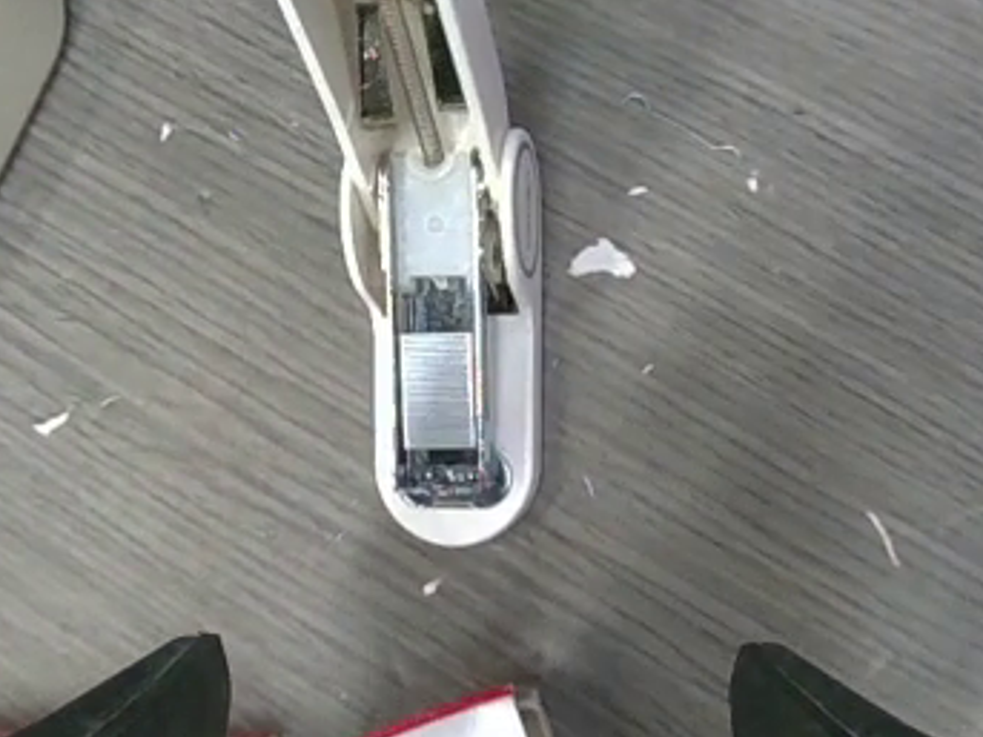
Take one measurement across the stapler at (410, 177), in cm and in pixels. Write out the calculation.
Physical span ≈ 3.0 cm
Endpoints: (338, 195), (530, 149)
Span in the image = sqrt((530 - 338)^2 + (195 - 149)^2) = 197 px
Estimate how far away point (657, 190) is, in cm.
18.6
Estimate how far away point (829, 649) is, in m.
0.19
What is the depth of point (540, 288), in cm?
18.8
